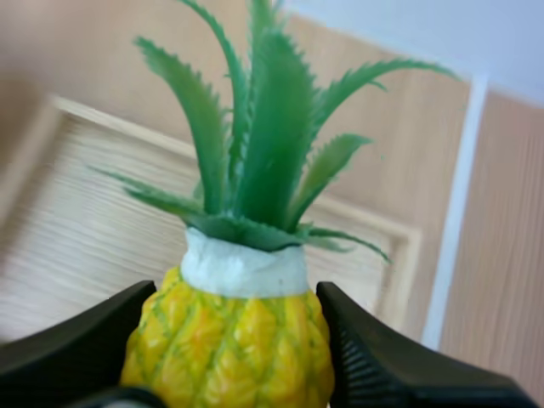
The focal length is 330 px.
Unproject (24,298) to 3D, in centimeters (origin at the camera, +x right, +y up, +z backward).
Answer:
(-15.0, -5.5, -19.6)

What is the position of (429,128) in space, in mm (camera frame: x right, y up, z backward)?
(122, 61, -256)

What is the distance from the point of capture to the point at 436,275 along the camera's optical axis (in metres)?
0.234

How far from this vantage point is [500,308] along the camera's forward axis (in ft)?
0.767

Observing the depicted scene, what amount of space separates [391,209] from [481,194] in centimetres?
7.5

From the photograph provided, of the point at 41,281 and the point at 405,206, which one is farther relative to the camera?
the point at 405,206

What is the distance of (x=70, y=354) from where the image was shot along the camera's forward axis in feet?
0.240

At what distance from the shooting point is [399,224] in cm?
22.3

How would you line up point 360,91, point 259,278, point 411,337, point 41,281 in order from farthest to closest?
point 360,91, point 411,337, point 41,281, point 259,278

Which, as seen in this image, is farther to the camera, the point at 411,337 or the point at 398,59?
the point at 398,59

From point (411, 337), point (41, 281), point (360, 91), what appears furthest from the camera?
point (360, 91)

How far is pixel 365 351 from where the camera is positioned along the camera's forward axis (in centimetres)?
7.2

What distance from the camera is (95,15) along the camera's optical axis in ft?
0.808

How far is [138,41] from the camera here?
0.245 meters

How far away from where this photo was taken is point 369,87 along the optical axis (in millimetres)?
258

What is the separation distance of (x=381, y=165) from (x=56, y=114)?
0.225 metres

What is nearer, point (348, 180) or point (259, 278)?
point (259, 278)

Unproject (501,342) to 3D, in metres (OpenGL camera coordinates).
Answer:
(0.160, -0.095, -0.229)

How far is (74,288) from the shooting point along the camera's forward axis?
0.200m

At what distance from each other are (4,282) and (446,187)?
30.3cm

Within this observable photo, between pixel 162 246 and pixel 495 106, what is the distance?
27.9 cm

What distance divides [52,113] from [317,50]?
19.4 centimetres

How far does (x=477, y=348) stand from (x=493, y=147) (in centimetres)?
15.3
